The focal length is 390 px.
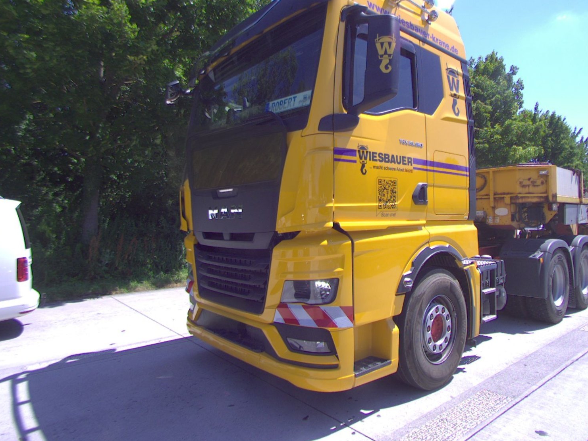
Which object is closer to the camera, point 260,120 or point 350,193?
point 350,193

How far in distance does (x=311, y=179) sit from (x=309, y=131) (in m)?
0.33

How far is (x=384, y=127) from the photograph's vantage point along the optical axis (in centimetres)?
306

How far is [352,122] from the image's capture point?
9.04 feet

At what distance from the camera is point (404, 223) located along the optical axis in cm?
324

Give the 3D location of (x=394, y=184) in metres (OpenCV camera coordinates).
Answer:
(0.80, -0.28, 3.12)

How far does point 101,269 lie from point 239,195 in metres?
8.31

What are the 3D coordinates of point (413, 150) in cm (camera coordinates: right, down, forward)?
(101, -57, 330)

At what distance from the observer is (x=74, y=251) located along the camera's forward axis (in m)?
10.2

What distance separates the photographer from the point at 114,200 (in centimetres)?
1260

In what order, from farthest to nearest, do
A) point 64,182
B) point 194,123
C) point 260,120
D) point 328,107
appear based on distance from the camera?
point 64,182
point 194,123
point 260,120
point 328,107

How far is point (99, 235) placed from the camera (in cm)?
995

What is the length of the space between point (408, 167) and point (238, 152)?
1428 millimetres

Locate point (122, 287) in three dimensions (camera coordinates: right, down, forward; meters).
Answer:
(-3.64, 1.38, 8.56)

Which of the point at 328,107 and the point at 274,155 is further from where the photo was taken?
the point at 274,155

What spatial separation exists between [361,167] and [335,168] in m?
0.24

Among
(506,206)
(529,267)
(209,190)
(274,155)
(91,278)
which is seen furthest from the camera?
(91,278)

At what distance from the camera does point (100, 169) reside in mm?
13487

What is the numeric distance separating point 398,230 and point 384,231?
0.19 meters

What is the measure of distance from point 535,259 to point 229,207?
4281 mm

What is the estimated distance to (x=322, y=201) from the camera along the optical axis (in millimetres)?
2722

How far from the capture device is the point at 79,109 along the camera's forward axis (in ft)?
31.2

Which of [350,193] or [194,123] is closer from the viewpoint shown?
[350,193]
